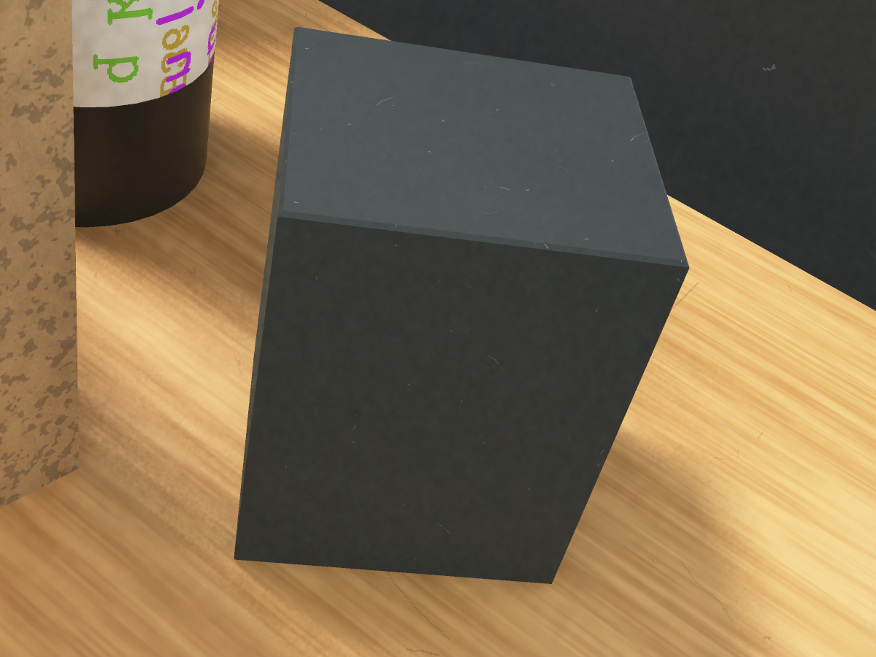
Input: Tell me whether the box near (448, 309) is closer to the camera than the spot at pixel (671, 90).
1. Yes 2. No
Output: 1
Input: what is distance of the spot at pixel (428, 11) to the camera
1. 0.959 meters 2. 1.804 meters 3. 0.271 meters 4. 0.510 meters
Output: 4
Input: How far does the spot at pixel (564, 527) lie from the point of view of this shot?
1. 0.124 meters 2. 0.260 meters
Output: 2
Input: What's the depth to the spot at pixel (192, 52)?
1. 0.320 meters 2. 0.074 meters 3. 0.154 meters
Output: 1
Input: For this image, determine the depth of the spot at pixel (329, 178).
1. 0.208 meters 2. 0.311 meters 3. 0.692 meters 4. 0.464 meters
Output: 1
